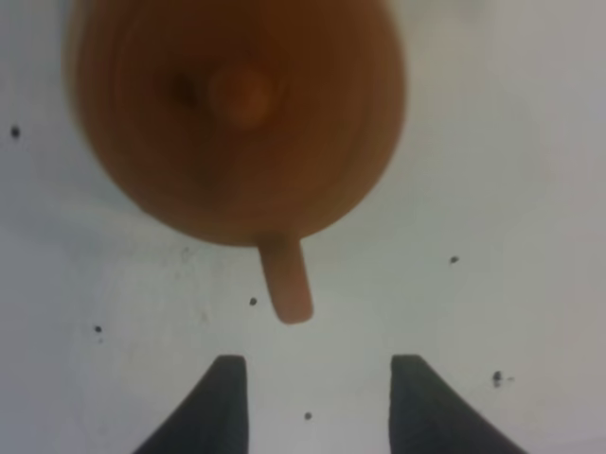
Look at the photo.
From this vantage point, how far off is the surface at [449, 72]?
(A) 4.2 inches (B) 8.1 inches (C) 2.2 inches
B
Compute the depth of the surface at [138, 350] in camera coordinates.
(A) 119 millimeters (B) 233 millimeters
B
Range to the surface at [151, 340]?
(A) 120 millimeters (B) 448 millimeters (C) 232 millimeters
C
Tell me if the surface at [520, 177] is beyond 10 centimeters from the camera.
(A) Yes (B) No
A
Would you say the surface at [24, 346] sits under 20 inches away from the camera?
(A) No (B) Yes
B
